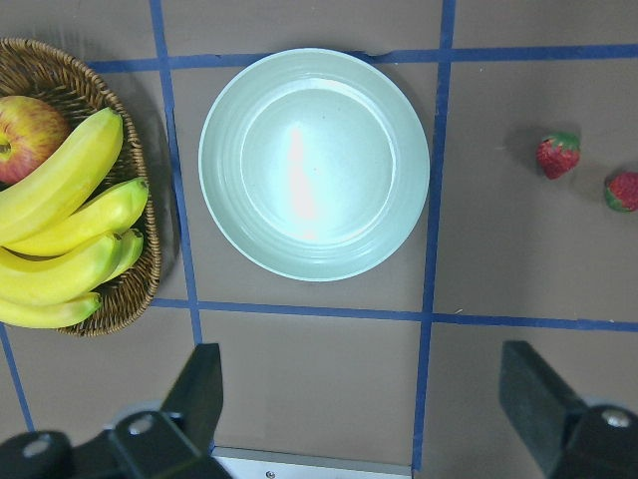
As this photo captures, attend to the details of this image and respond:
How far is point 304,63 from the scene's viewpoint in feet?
1.22

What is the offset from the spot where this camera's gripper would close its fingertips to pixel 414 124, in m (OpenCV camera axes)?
(0.058, -0.129, 0.212)

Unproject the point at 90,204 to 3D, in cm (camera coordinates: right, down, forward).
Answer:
(-19.9, -2.8, 39.3)

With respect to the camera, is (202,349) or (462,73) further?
(462,73)

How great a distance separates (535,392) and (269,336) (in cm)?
38.9

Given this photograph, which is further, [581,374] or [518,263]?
[581,374]

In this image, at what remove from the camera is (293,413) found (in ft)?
1.70

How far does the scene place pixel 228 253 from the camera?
0.46 m

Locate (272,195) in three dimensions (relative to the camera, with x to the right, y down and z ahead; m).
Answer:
(-0.049, -0.039, 0.424)

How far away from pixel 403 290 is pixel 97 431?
0.42 m

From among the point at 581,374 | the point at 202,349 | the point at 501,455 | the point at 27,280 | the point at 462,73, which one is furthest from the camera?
the point at 501,455

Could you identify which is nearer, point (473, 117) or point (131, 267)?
point (473, 117)

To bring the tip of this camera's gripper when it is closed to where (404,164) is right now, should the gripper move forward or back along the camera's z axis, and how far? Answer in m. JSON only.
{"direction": "forward", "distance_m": 0.231}

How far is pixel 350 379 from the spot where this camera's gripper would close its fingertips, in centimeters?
35.0

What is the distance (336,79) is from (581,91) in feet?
0.63

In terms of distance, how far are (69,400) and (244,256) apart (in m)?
0.31

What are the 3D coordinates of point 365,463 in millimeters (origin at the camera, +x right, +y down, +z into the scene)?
(43, 254, 526)

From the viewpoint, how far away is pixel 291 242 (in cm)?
43.3

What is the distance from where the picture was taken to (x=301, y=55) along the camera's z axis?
36.4 centimetres

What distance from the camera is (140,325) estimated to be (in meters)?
0.51

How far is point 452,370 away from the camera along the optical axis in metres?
0.47

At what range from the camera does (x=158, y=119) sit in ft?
1.38

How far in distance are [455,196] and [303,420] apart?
29.8 centimetres

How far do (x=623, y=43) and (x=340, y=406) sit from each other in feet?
1.38

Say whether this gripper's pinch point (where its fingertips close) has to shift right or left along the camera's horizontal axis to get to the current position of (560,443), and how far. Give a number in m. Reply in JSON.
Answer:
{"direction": "right", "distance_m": 0.041}

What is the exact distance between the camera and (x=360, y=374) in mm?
487

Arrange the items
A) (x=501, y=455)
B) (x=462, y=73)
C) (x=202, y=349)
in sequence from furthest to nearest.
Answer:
(x=501, y=455), (x=462, y=73), (x=202, y=349)
